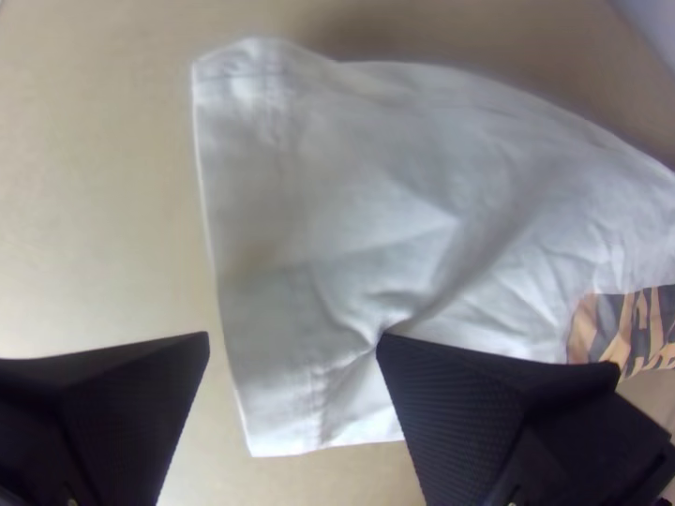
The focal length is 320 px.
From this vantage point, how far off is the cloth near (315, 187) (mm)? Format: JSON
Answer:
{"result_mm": 127}
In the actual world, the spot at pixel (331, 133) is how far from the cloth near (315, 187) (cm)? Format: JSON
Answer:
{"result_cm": 2.3}
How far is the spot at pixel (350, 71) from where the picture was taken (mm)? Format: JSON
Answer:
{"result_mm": 123}
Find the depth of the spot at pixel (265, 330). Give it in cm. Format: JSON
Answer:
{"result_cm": 13.1}
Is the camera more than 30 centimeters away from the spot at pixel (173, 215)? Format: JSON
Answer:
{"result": false}
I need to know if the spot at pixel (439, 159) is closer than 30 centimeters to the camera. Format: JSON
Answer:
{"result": true}
